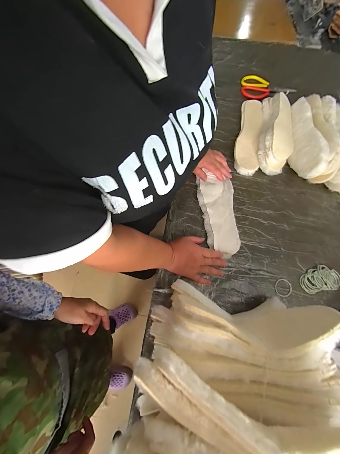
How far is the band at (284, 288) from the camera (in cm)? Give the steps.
Opposite edges: (283, 278), (283, 297)
True span ≈ 4.8 cm
Apparent span = 297 - 278 = 19 px
Focal length ≈ 190 px
Depth = focal length · true span / apparent span = 190 · 4.8 / 19 = 48.0 cm
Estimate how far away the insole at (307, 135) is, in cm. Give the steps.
Opposite edges: (305, 98), (299, 176)
True span ≈ 23.0 cm
Apparent span = √((305 - 299)² + (176 - 98)²) = 78 px
Depth = focal length · true span / apparent span = 190 · 23.0 / 78 = 56.0 cm
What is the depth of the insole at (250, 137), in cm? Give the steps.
Opposite edges: (251, 100), (245, 175)
True span ≈ 23.8 cm
Apparent span = √((251 - 245)² + (175 - 100)²) = 75 px
Depth = focal length · true span / apparent span = 190 · 23.8 / 75 = 60.3 cm
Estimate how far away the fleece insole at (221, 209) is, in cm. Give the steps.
Opposite edges: (213, 174), (225, 258)
True span ≈ 22.8 cm
Apparent span = √((225 - 213)² + (258 - 174)²) = 85 px
Depth = focal length · true span / apparent span = 190 · 22.8 / 85 = 51.0 cm
